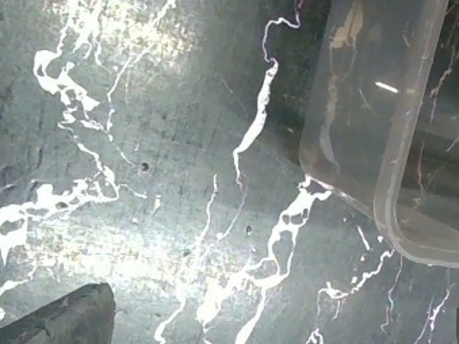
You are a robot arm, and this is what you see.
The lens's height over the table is 27.3 centimeters.
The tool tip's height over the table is 14.9 centimeters.
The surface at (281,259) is 0.0 centimeters above the table.
